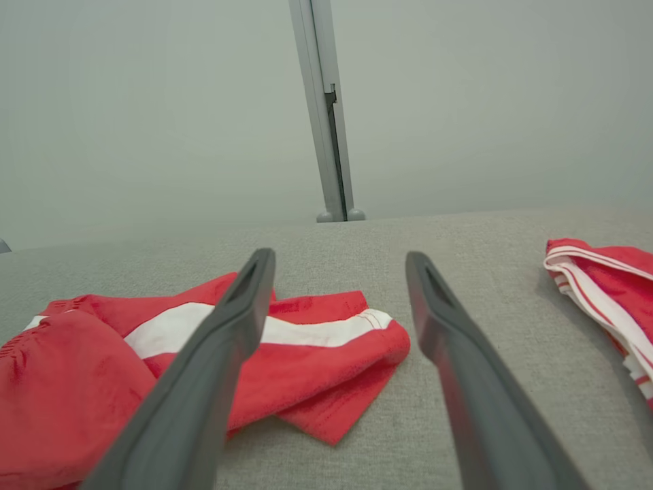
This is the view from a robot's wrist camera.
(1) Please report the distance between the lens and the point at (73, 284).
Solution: 40.3 cm
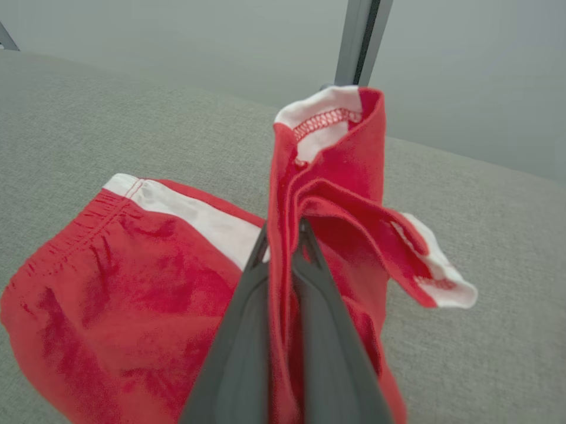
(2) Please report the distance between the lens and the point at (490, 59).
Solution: 42.5 cm
